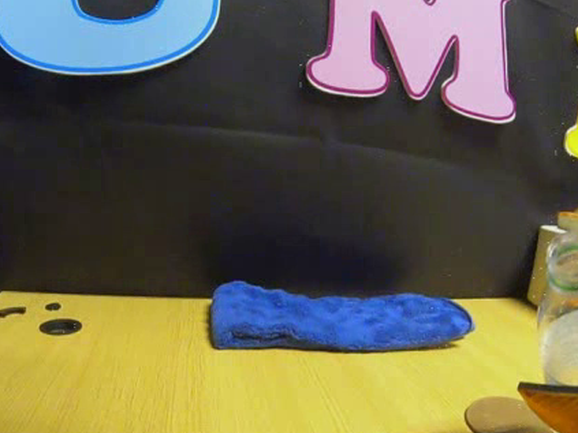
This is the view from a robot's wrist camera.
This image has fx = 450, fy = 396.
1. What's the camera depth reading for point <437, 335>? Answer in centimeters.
The depth is 51.9 centimeters.
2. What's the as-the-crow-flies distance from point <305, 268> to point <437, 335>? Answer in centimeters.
About 22.6 centimeters.
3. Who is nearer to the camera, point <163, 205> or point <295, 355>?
Point <295, 355> is nearer the lens.
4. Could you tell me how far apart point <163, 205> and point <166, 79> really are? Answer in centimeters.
19.1 centimeters or so.
